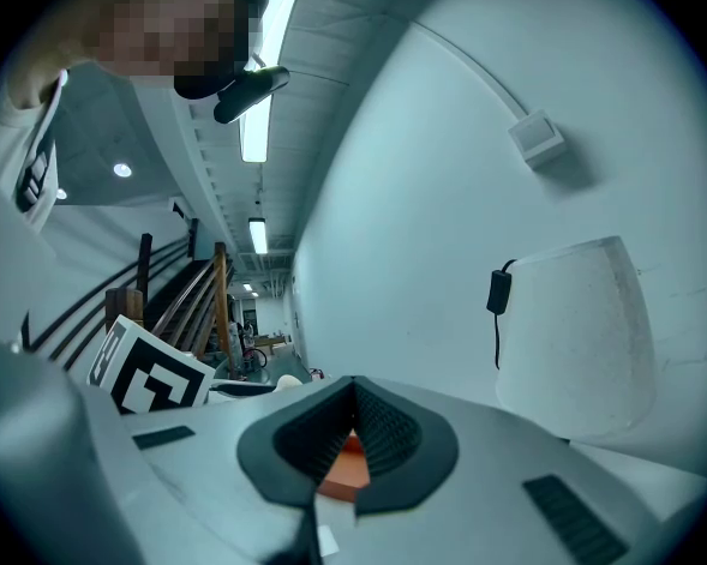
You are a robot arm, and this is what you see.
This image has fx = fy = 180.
<question>How much depth separates the spot at [366, 394] from the spot at [415, 265]? A rough figure will do.</question>
<answer>approximately 482 mm</answer>
<question>The spot at [419, 198]: less than 400 mm from camera? Yes or no?</question>
<answer>no</answer>
<question>If I'm looking through this camera, how far away is the spot at [381, 404]? A rough figure will do.</question>
<answer>approximately 79 mm</answer>
<question>The spot at [431, 197] or the spot at [287, 254]: which one is farther away from the camera?</question>
<answer>the spot at [287, 254]</answer>
<question>Depth to the spot at [445, 298], please. A rough figure will do.</question>
<answer>approximately 471 mm</answer>
